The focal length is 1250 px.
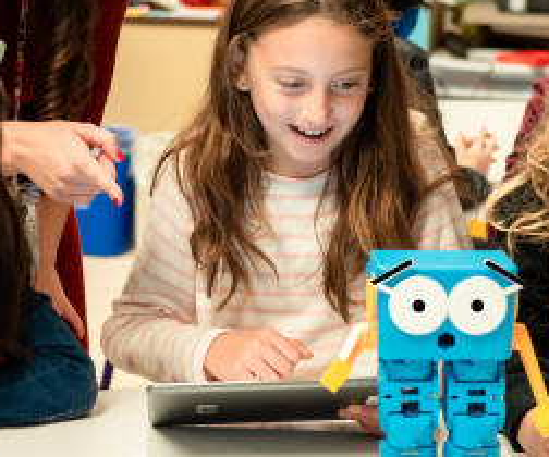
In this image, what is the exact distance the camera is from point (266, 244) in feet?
4.90

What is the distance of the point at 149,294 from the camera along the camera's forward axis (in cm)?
148

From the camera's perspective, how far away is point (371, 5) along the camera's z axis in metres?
1.46

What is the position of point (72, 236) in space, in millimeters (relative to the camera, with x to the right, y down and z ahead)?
(-280, 11, 1738)

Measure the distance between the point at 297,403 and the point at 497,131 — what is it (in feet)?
6.15

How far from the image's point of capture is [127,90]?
438 centimetres

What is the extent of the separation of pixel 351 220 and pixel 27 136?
0.39m

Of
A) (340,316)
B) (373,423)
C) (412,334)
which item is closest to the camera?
(412,334)

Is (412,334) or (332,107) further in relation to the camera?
(332,107)

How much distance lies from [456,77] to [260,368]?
282 cm

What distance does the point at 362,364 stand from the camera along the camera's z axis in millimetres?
1491

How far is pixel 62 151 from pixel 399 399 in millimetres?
440

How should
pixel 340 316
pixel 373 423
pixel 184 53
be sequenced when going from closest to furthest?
pixel 373 423, pixel 340 316, pixel 184 53

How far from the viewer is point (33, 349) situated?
128cm

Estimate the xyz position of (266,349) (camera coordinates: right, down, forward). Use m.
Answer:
(-0.01, 0.12, 1.24)

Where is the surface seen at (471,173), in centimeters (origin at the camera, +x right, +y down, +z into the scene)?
(35, -10, 224)

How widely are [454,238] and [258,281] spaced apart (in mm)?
238

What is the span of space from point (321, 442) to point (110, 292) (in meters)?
2.54

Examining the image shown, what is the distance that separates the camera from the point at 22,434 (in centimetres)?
122

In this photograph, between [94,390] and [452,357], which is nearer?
[452,357]

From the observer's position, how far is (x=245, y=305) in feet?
4.89

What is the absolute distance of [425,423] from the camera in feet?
3.34
